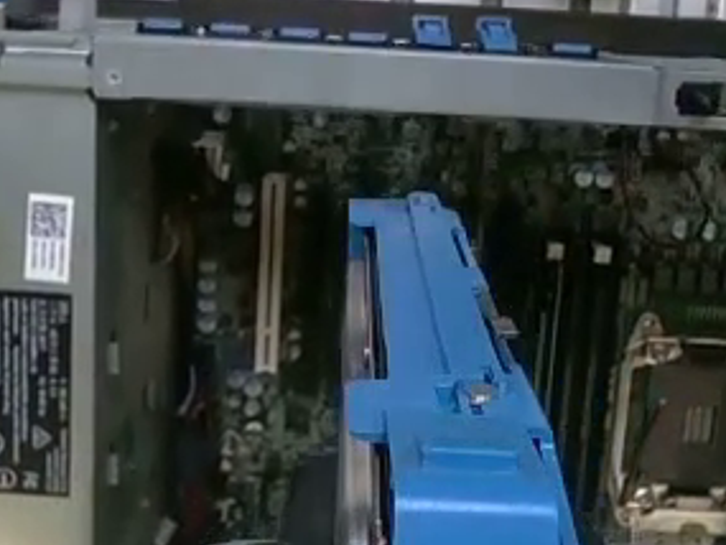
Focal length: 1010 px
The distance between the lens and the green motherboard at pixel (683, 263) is 44.2 cm.
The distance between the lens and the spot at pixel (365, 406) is 13.4 cm.
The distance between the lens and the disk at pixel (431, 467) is 11.6 cm.
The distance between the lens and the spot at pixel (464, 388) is 13.9 cm.
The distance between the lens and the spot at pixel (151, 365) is 38.5 cm.
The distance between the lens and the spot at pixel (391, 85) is 27.5 cm.
